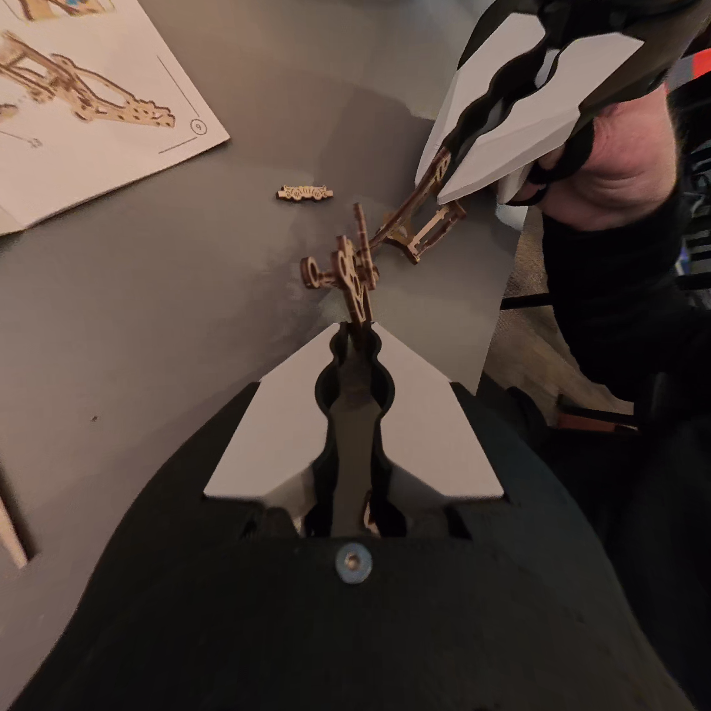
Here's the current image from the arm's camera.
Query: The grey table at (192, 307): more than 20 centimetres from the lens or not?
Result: No.
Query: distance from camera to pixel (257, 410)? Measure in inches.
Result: 3.3 inches.
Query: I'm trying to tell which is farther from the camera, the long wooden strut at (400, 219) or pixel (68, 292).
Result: The long wooden strut at (400, 219).
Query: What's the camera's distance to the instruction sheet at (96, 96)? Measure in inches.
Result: 4.4 inches.
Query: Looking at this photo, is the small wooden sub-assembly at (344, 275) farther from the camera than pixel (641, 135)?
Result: No.
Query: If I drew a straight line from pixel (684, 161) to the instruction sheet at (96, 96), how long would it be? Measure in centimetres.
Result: 339.9 centimetres.
